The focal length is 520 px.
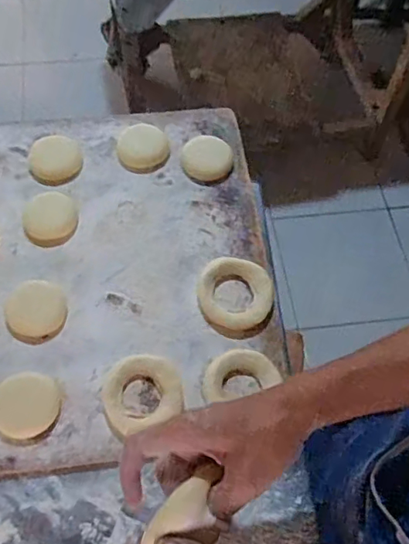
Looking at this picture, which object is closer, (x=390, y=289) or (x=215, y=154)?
(x=215, y=154)

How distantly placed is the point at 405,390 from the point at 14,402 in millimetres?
346

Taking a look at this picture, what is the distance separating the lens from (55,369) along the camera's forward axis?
503 mm

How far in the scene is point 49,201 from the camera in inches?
23.35

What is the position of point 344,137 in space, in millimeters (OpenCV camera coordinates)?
(520, -494, 2002)

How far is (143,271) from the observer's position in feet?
1.834

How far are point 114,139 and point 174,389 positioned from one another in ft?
1.050

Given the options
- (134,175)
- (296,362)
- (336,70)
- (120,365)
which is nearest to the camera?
(120,365)

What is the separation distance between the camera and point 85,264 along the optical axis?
0.563m

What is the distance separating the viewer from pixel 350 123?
1958 millimetres

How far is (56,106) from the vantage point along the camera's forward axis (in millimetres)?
2225

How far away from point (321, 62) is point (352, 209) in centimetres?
55.2

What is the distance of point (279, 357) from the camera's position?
521 millimetres

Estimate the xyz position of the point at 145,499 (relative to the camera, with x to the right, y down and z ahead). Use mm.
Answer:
(-53, 206, 455)

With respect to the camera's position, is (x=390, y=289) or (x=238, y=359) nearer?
(x=238, y=359)

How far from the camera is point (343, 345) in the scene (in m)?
1.471

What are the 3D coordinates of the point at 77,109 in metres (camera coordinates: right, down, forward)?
(-0.530, -0.669, 2.224)

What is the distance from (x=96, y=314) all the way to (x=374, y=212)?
1347 mm

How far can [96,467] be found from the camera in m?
0.466

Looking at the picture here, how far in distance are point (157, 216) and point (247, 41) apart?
1.510m

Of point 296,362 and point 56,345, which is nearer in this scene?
point 56,345

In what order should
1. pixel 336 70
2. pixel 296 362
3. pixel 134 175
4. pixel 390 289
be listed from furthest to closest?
pixel 336 70, pixel 390 289, pixel 296 362, pixel 134 175

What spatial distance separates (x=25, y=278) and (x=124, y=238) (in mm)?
115
